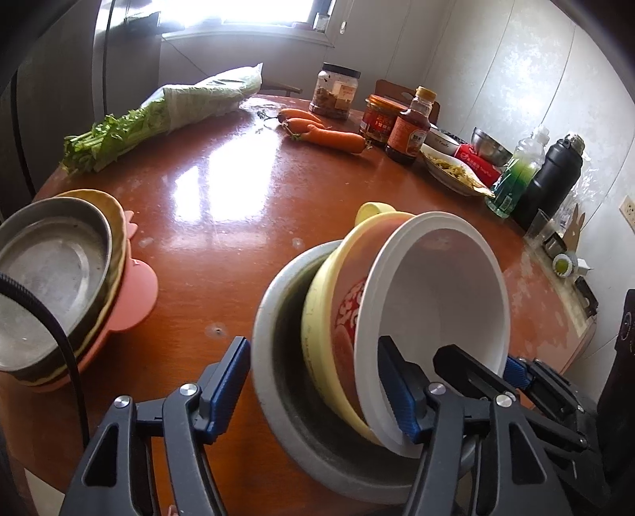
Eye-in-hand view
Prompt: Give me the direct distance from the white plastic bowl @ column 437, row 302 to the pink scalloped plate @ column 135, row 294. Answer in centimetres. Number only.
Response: 17.3

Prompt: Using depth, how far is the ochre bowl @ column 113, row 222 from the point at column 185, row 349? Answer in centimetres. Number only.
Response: 9.9

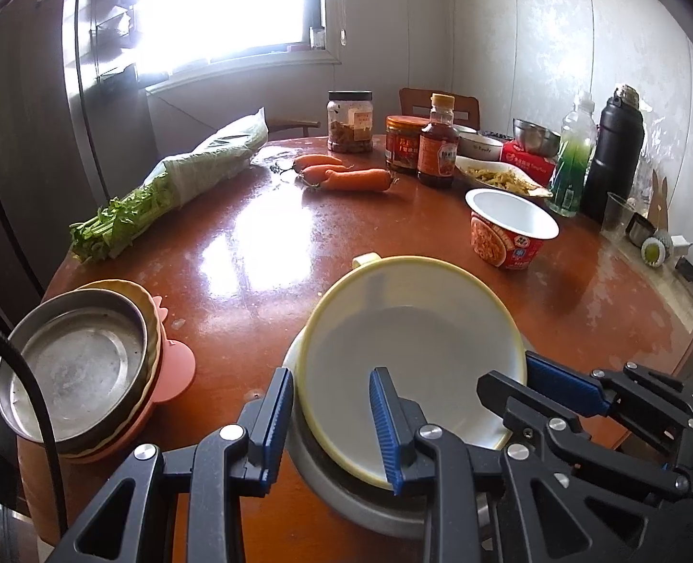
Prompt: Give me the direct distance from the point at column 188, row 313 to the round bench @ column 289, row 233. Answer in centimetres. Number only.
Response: 14.5

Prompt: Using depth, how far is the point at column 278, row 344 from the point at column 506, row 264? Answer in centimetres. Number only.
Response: 23.6

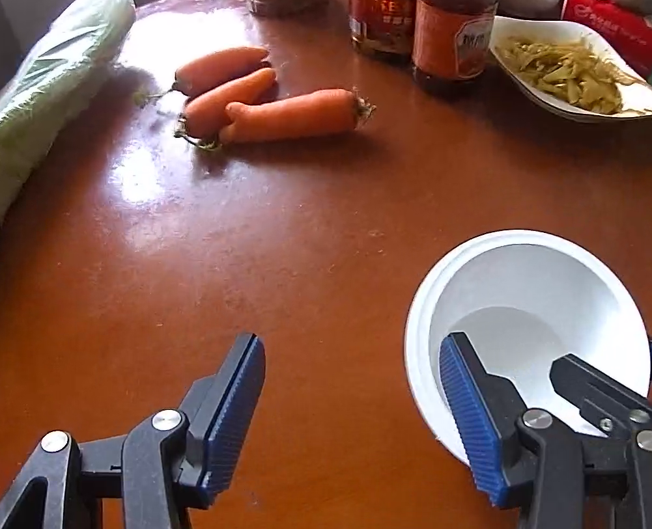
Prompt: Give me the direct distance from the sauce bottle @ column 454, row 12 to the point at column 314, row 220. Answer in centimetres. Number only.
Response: 17.9

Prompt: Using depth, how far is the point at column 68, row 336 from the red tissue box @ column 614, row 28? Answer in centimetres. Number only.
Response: 55.8

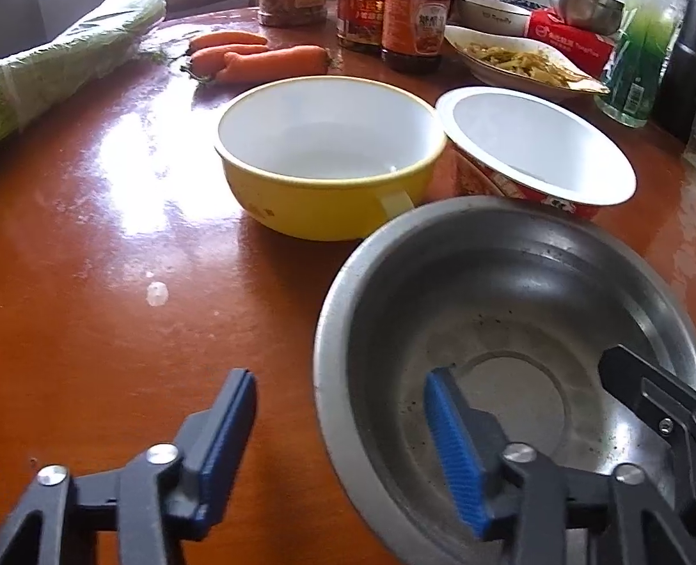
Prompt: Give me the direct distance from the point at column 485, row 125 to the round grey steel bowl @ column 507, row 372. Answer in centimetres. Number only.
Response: 14.1

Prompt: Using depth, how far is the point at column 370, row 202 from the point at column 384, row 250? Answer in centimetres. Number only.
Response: 3.3

